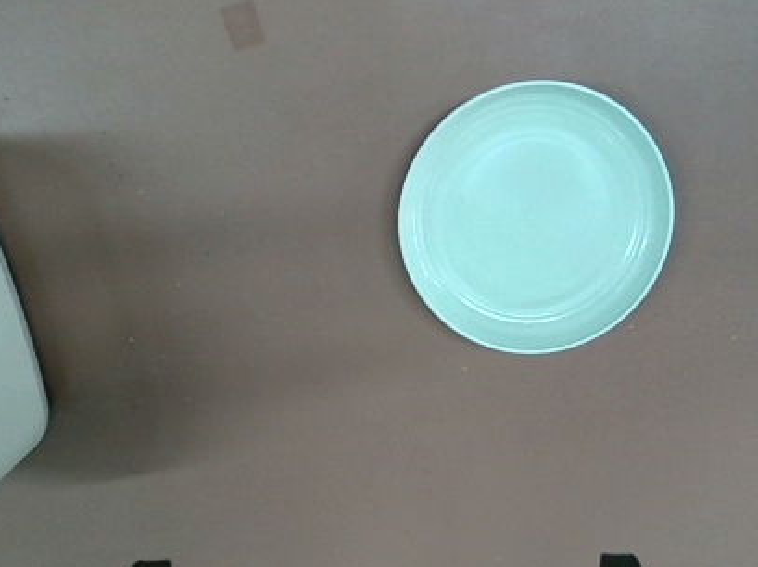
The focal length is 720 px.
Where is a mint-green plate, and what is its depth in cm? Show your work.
Position in the image: (536, 204)
Edge pixels: (399, 217), (673, 217)
Apparent span = 673 − 399 = 274 px
Actual span ≈ 20.1 cm
Depth = focal length × actual span ÷ apparent span = 720 × 20.1 ÷ 274 = 52.8 cm
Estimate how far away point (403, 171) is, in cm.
52.7
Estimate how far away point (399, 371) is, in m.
0.572
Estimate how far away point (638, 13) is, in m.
0.500
